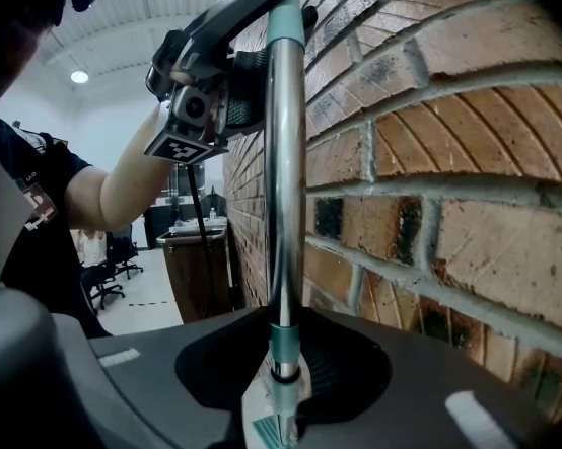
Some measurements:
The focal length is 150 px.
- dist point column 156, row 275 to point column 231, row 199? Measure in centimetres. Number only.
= 242
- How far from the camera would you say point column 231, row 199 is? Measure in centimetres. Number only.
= 129
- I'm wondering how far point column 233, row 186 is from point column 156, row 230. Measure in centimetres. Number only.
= 437
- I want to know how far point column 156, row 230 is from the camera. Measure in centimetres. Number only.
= 387
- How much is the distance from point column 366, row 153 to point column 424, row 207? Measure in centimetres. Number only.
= 6
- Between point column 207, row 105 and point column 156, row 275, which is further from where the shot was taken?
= point column 156, row 275
